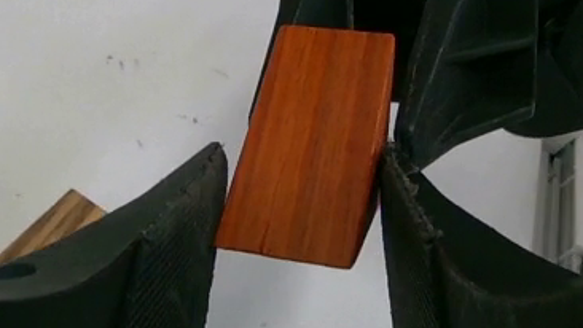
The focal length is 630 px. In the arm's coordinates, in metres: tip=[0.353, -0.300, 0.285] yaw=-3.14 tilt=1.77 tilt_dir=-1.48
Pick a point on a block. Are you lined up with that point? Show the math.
Block: at (301, 193)
Spot straight below the gripper: (299, 153)
Gap right in the image ≈ 0.000 m
Gap up in the image ≈ -0.016 m
Image right, in the arm's axes = (cos(yaw), sin(yaw)) = (cos(-3.14), sin(-3.14)) = (-1.000, -0.002)
Image up, in the arm's axes = (-sin(yaw), cos(yaw)) = (0.002, -1.000)
Move = gap right × image right + gap up × image up = 0.000 × (-1.000, -0.002) + (-0.016) × (0.002, -1.000) = (0.000, 0.016) m
New position = tip + move = (0.353, -0.300) + (0.000, 0.016) = (0.353, -0.284) m
Length of the move = √(0.000² + 0.016²) = 0.016 m
Lined up (within 0.02 m)? 0.016 < 0.02, so yes
